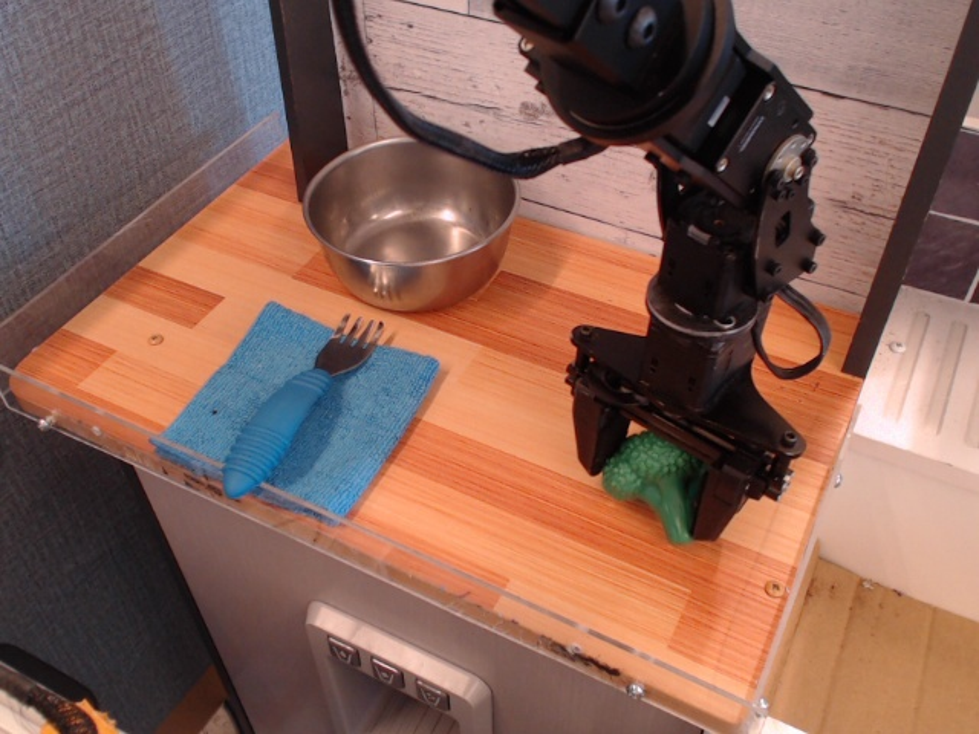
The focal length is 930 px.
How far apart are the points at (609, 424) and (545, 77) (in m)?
0.184
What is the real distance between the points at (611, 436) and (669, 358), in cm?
7.3
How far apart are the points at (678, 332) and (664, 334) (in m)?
0.017
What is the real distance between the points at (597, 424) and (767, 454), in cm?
7.1
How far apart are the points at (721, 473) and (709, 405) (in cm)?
2.6
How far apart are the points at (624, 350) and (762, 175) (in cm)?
11.8
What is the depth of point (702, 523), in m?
0.383
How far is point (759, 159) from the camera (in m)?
0.271
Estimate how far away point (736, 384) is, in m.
0.368
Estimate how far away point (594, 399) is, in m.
0.385
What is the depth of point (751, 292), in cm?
31.9
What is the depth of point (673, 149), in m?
0.250
